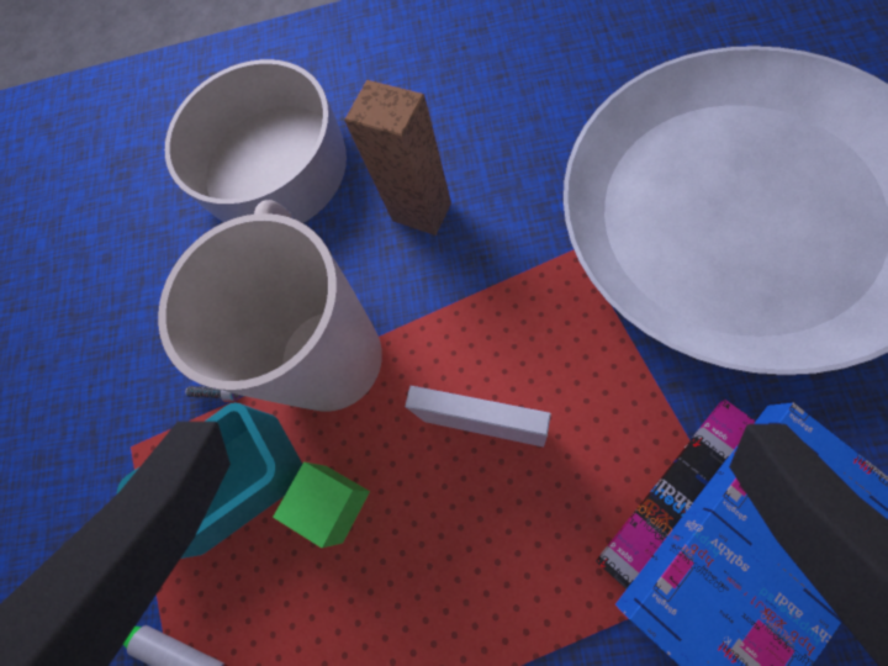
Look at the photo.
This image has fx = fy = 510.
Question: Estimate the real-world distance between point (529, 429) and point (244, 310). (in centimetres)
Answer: Roughly 18 centimetres.

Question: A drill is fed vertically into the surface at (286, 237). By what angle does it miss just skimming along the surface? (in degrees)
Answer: Roughly 3 deg.

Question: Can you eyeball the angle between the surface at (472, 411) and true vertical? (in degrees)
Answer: Roughly 89 deg.

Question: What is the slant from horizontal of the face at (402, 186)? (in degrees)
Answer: Roughly 90 deg.

